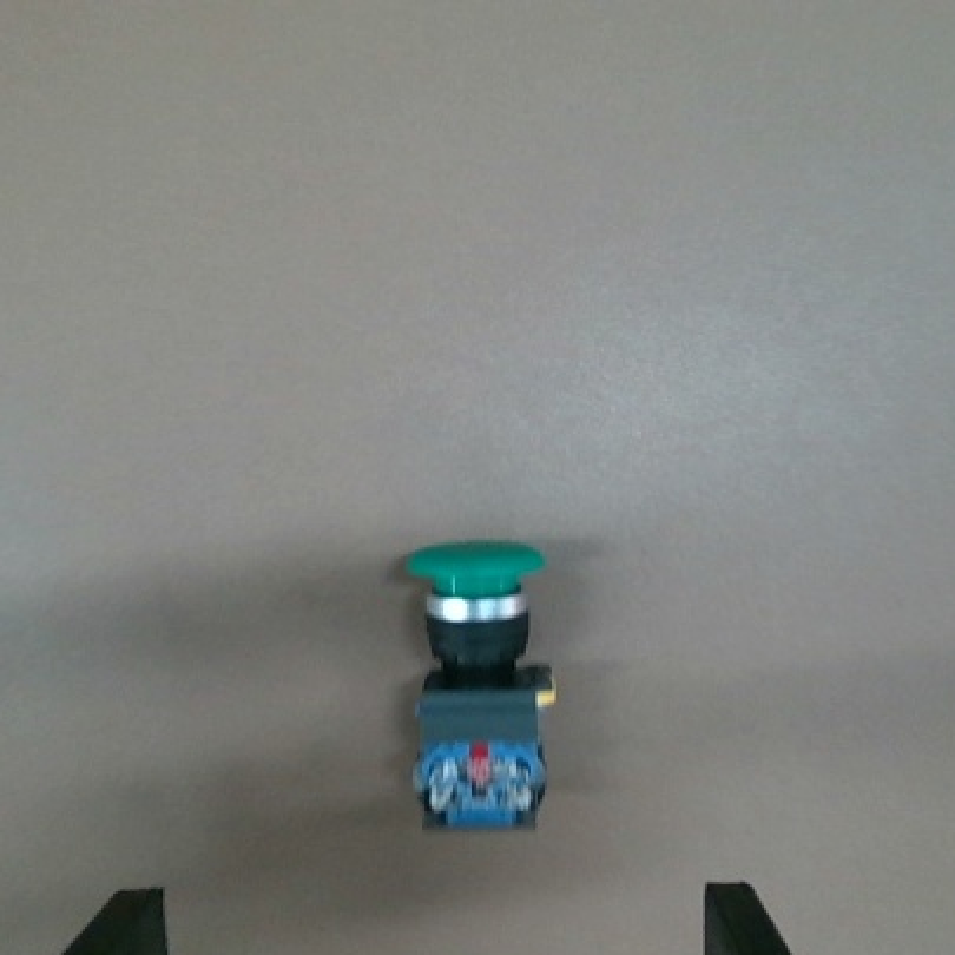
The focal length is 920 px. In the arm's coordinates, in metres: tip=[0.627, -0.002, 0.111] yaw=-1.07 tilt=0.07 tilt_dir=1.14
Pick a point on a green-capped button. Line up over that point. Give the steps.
Green-capped button: pixel (460, 567)
Spot straight below the gripper: (468, 760)
Offset right in the picture ≈ -0.001 m
Offset up in the picture ≈ 0.054 m
Picture right, in the arm's axes = (cos(yaw), sin(yaw)) = (cos(-1.07), sin(-1.07)) = (0.480, -0.877)
Picture up, in the arm's axes = (-sin(yaw), cos(yaw)) = (0.877, 0.480)
Move = offset right × picture right + offset up × picture up = -0.001 × (0.480, -0.877) + 0.054 × (0.877, 0.480) = (0.047, 0.027) m
Target = tip + move = (0.627, -0.002) + (0.047, 0.027) = (0.674, 0.025) m
Length of the move = √(0.047² + 0.027²) = 0.054 m
Lined up to begin with (within 0.02 m)? 0.054 ≥ 0.02, so no
